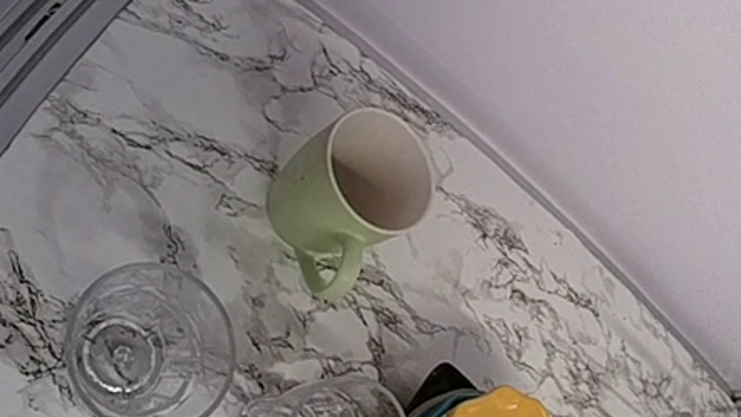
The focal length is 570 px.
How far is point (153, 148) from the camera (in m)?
0.38
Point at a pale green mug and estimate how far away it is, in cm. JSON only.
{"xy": [356, 164], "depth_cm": 38.4}
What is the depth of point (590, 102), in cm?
47.6
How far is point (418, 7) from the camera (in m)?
0.47
